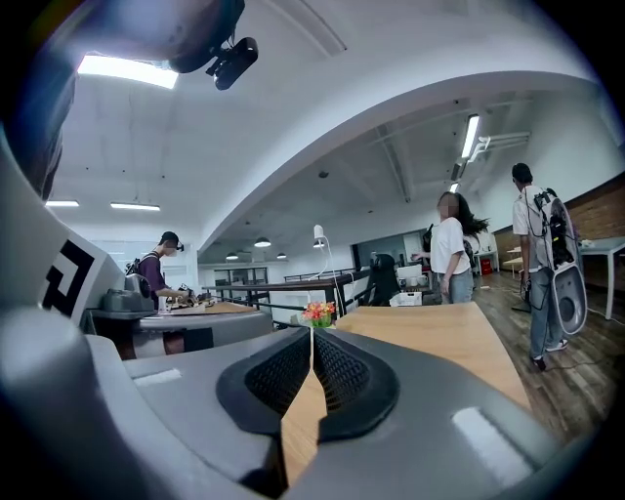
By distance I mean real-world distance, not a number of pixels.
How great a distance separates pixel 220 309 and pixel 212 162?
3030 mm

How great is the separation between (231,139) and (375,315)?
3.39 m

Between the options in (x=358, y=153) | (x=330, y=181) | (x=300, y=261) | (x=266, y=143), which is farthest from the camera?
(x=300, y=261)

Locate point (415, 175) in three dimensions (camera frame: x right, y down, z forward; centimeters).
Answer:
(292.6, -220.0, 342.5)

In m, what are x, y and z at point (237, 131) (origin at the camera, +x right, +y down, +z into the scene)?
(-1.328, -2.145, 2.009)

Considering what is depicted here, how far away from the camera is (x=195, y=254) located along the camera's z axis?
3737mm

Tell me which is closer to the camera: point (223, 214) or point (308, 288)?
point (308, 288)

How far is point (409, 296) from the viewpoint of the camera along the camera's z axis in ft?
4.46

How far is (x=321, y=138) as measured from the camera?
40.66 inches

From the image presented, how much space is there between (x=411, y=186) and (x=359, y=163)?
2.21 metres

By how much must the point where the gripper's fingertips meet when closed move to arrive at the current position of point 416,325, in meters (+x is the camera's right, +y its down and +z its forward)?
(0.490, 0.289, 0.456)

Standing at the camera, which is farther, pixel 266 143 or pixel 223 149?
pixel 223 149

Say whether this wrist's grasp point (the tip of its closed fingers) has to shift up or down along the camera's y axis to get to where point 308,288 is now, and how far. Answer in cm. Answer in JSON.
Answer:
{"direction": "down", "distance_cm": 23.5}

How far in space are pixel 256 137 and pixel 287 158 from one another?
1178mm

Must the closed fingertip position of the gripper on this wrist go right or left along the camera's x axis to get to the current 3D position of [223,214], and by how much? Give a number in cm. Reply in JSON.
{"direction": "left", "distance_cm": 159.1}

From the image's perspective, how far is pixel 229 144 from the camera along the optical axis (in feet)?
7.29

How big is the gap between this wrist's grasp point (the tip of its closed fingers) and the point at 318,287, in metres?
1.00

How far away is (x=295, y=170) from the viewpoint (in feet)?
4.63

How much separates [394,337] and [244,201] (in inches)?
84.08

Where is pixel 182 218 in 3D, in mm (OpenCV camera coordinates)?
(-3916, -1023, 3510)

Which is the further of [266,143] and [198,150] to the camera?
[198,150]

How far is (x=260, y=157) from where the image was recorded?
1657 millimetres

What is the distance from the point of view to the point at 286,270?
5.74 meters

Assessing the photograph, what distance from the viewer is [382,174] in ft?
11.63

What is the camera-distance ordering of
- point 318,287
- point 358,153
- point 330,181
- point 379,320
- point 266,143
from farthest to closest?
point 330,181, point 358,153, point 266,143, point 318,287, point 379,320

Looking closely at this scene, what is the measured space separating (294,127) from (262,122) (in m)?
1.00

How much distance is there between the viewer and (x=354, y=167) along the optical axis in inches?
127.28
